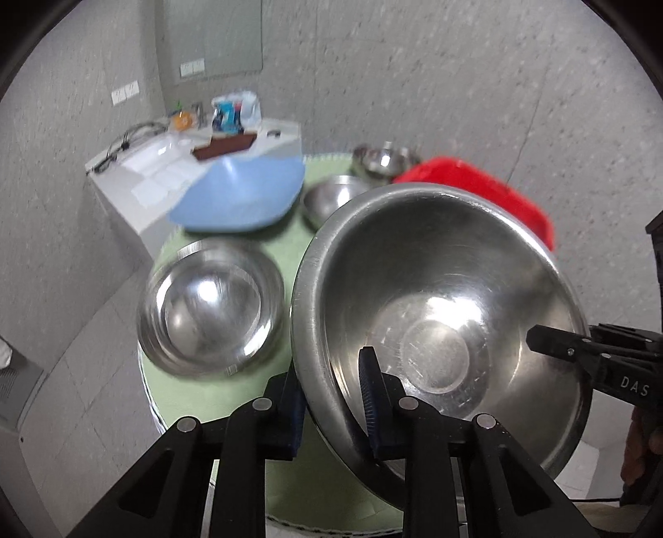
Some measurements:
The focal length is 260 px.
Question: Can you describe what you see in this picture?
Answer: Black gripper jaws are at a large shiny steel bowl over a round light green surface, with smaller metal bowls, a blue bowl and a red plastic container around it, and a white counter by a grey wall behind.

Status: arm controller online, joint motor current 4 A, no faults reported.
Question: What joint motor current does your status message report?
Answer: 4 A

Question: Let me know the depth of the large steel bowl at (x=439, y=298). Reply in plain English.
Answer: The image puts the large steel bowl at (x=439, y=298) at a depth of 19.4 cm.

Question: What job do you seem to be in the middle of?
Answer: Handling or arranging bowls

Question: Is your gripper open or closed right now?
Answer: Open, with its jaws apart

